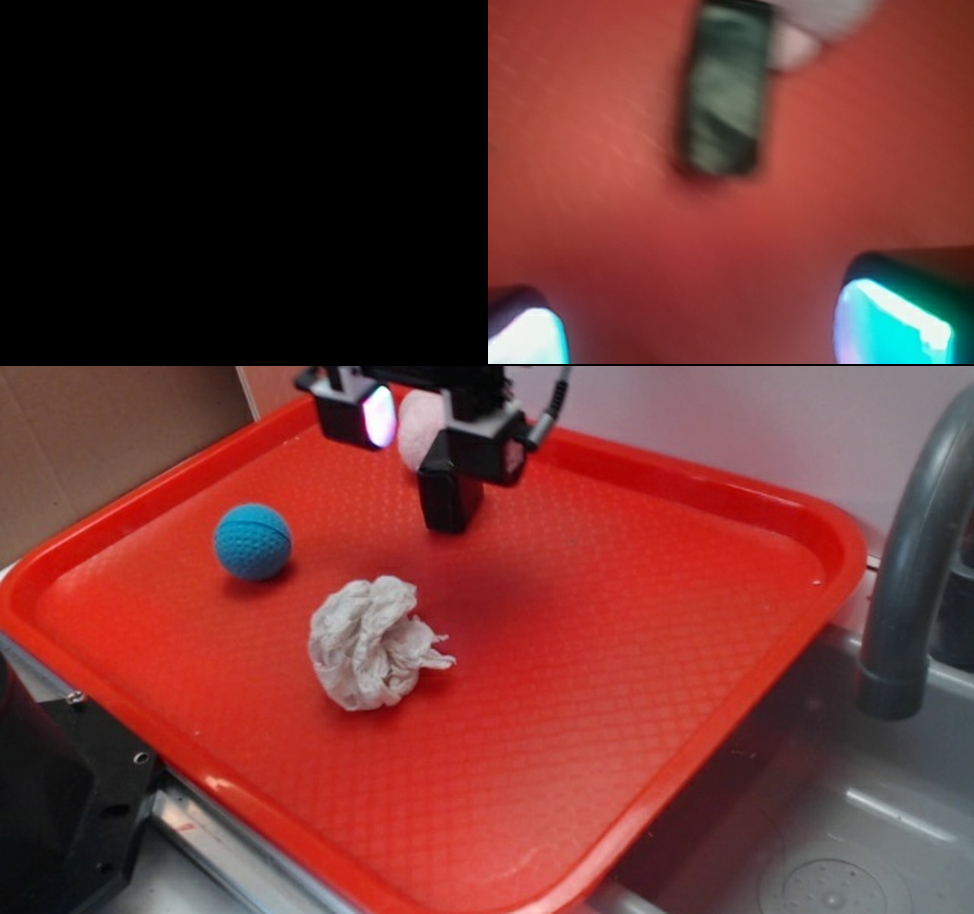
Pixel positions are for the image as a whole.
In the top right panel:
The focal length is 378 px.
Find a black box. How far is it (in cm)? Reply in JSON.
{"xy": [724, 84], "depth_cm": 9.1}
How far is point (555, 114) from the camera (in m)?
0.123
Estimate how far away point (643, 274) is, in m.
0.124
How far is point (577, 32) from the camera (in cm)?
12.6
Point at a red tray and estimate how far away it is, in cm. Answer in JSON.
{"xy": [530, 126], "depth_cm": 12.1}
